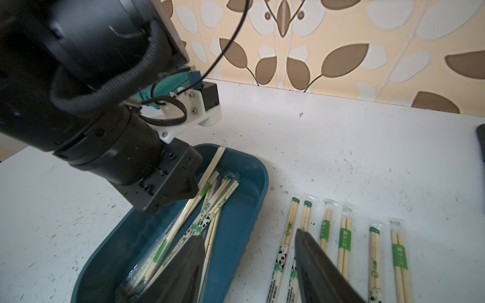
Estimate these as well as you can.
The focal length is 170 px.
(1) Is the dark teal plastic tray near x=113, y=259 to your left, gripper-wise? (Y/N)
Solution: Y
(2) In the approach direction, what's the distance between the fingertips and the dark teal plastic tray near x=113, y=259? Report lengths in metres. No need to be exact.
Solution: Along the gripper's pointing direction, the dark teal plastic tray near x=113, y=259 lies ahead of the fingertips by 0.08 metres.
